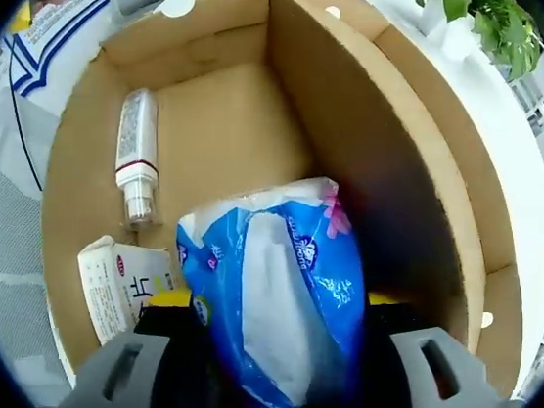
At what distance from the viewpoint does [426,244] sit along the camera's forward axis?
5.9cm

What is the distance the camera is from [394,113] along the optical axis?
5.8cm

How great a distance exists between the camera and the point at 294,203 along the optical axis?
9.4cm

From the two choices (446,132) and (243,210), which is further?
(446,132)

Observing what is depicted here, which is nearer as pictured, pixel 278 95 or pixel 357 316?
pixel 357 316

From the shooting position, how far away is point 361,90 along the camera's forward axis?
2.78 inches

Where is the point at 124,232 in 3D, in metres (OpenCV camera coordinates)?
(-0.102, 0.020, 0.116)

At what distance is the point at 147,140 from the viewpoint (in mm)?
128

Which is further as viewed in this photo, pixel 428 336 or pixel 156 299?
pixel 156 299

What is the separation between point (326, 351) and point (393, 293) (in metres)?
0.04

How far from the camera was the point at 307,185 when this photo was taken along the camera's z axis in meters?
0.11

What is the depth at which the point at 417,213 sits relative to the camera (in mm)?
62

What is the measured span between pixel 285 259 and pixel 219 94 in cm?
15.5

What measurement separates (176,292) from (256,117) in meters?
0.14

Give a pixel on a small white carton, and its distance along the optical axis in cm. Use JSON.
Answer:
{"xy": [121, 287], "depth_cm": 6.6}

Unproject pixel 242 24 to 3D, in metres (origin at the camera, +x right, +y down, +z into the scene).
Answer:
(-0.027, -0.154, 0.126)

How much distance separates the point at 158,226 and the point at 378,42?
0.29m

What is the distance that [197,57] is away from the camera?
5.75 inches

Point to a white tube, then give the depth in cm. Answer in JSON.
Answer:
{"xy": [134, 154], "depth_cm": 11.7}
